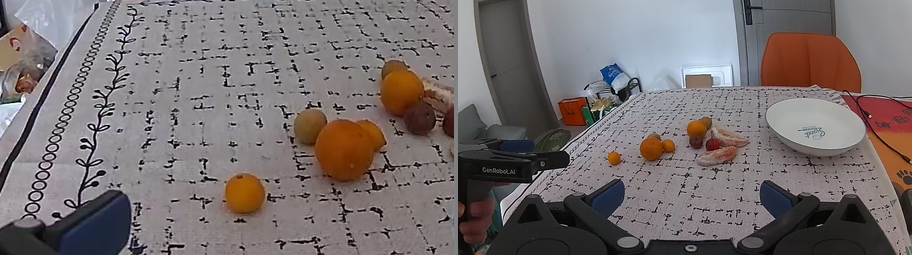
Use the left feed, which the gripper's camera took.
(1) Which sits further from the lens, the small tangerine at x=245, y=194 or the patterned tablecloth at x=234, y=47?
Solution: patterned tablecloth
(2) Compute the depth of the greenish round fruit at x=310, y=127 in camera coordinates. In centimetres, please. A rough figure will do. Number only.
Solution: 37
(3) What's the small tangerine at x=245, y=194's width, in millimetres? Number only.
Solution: 27
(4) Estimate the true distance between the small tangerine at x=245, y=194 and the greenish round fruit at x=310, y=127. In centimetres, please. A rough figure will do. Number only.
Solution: 9
